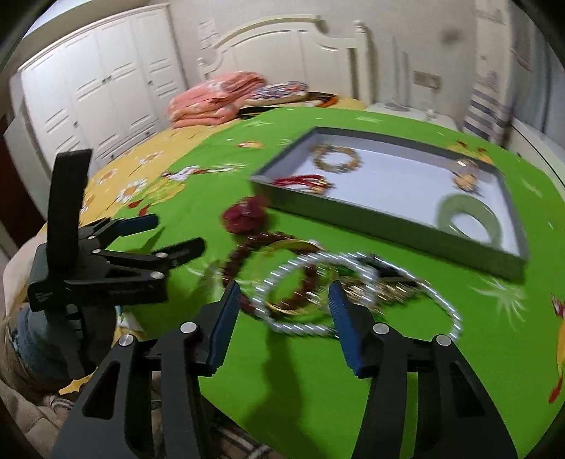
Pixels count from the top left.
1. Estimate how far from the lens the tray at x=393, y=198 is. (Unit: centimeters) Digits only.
21.0
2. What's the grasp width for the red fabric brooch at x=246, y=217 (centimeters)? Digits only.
4.3
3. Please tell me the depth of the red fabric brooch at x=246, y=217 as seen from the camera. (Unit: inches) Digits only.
7.9
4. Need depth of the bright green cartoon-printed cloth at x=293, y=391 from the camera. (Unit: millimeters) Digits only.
108
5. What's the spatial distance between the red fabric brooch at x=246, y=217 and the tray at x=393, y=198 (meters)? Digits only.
0.153
